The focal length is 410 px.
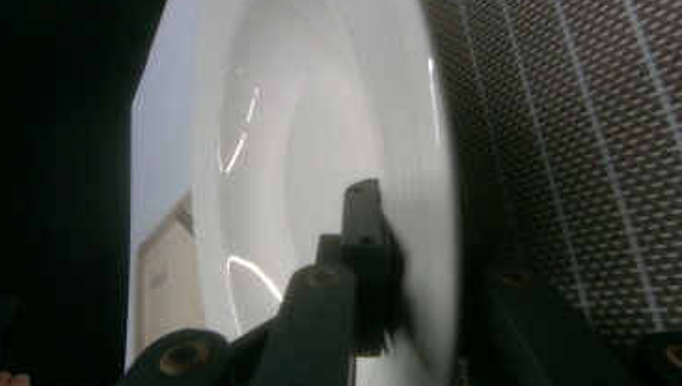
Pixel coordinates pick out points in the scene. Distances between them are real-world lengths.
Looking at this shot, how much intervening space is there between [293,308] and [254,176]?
0.16 m

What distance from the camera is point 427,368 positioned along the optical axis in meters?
0.07

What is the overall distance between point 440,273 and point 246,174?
16.6 cm

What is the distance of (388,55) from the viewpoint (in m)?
0.08

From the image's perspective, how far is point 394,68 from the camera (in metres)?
0.07

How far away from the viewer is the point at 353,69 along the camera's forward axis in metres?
0.14

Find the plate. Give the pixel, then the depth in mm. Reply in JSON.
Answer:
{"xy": [284, 176], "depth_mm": 200}

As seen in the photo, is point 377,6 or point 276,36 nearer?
point 377,6

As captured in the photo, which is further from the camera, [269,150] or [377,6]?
[269,150]

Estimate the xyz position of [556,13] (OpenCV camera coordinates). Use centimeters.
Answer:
(5.6, -4.7, 10.2)

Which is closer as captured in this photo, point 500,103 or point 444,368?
point 444,368

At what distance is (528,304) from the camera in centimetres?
6.1

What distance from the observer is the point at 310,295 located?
0.07 m

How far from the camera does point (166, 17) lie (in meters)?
0.53

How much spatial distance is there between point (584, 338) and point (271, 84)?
172mm

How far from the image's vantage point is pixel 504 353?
0.06m

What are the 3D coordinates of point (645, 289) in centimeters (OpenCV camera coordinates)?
(6.7, 2.1, 8.6)
